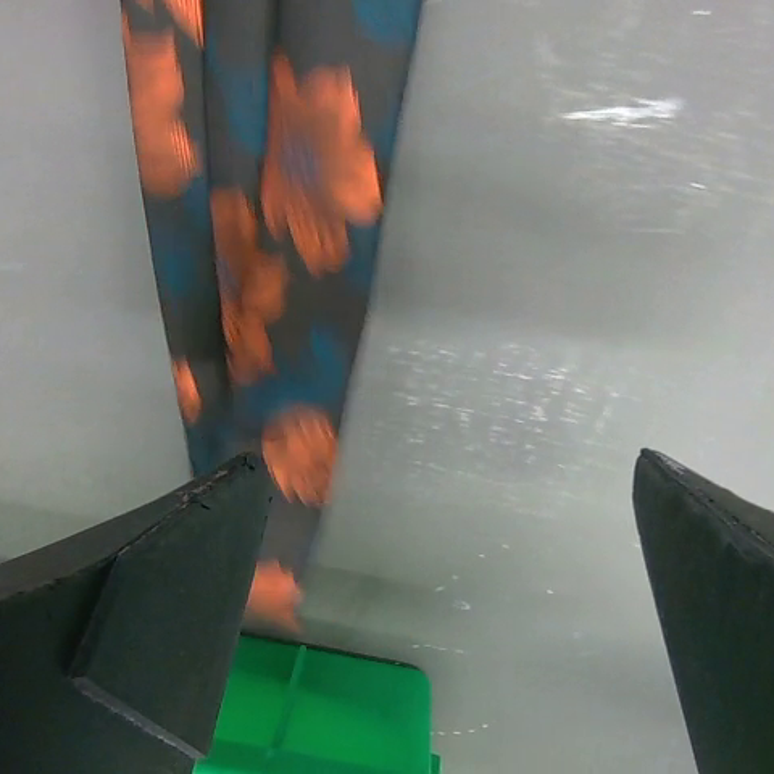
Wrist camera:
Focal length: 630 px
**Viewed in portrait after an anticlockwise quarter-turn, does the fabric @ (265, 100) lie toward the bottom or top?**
Bottom

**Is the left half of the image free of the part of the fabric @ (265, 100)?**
No

